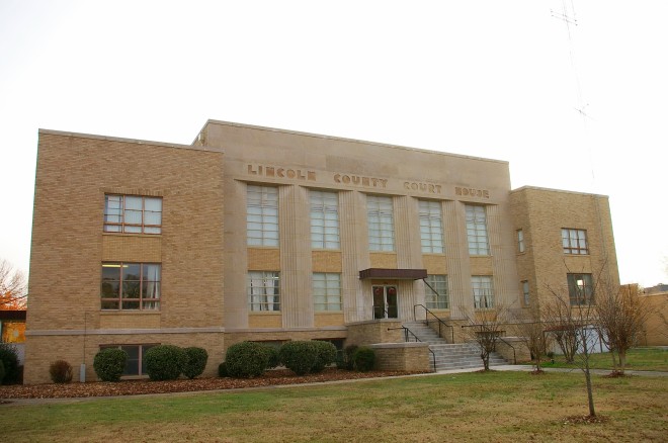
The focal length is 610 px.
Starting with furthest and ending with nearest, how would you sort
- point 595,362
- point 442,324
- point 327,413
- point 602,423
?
point 442,324, point 595,362, point 327,413, point 602,423

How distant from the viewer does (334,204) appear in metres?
31.1

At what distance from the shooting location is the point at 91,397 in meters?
17.3

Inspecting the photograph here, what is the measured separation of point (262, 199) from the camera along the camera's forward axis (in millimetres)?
29312

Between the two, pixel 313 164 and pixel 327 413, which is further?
pixel 313 164

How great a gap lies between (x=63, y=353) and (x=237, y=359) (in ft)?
20.9

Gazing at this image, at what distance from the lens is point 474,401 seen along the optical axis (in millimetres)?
14062

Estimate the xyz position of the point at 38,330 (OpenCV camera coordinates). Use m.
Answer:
(-10.82, 3.99, 22.41)

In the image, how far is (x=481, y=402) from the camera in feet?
45.5

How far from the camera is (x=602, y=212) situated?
38.2 meters

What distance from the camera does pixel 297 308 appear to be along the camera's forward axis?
28.7 metres

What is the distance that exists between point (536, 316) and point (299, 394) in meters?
17.7

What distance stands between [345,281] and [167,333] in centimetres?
946

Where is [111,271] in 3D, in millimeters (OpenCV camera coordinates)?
(-8807, 1986, 24219)

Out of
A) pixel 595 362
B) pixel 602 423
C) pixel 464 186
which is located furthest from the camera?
pixel 464 186

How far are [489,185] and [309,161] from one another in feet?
38.3

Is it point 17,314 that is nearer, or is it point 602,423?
point 602,423

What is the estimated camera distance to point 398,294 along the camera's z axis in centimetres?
3150

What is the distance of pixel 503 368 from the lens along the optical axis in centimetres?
2334

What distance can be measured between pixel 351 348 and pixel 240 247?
6823mm

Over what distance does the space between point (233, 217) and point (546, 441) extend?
20.5 metres

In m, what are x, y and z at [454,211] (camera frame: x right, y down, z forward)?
(6.75, -0.54, 34.09)

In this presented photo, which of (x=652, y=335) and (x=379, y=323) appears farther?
(x=652, y=335)
